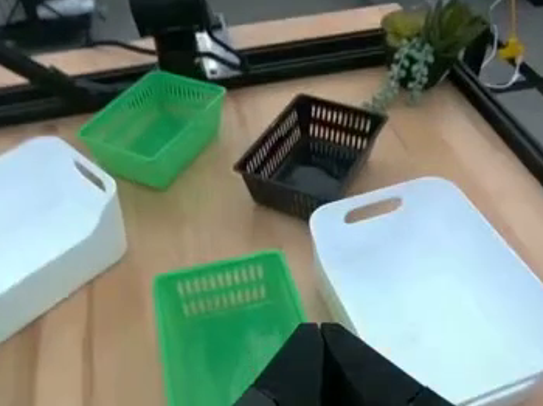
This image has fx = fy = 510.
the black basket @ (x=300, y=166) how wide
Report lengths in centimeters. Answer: about 10.2 centimeters
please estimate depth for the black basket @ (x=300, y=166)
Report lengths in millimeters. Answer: about 576 millimeters
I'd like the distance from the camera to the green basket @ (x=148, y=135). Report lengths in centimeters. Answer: about 61.8 centimeters
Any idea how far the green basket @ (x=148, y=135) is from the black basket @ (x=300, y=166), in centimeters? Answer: about 19.4 centimeters
